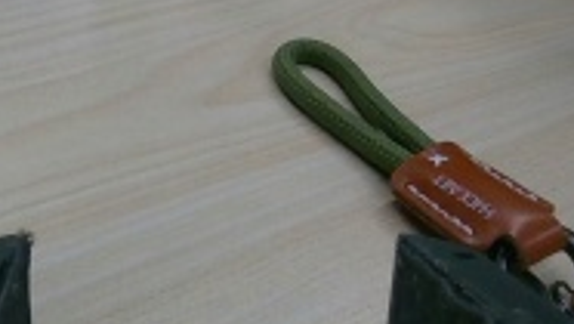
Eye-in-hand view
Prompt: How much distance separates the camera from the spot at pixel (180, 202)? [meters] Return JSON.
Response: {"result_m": 0.168}

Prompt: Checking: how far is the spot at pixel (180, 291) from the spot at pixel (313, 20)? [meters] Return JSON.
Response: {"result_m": 0.138}

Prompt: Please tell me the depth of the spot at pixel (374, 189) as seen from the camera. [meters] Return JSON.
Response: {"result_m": 0.191}

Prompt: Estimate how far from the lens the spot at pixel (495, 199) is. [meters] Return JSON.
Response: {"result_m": 0.169}

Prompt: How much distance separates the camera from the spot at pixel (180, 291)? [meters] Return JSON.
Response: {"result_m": 0.147}

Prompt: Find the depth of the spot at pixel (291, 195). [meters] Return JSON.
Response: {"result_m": 0.180}

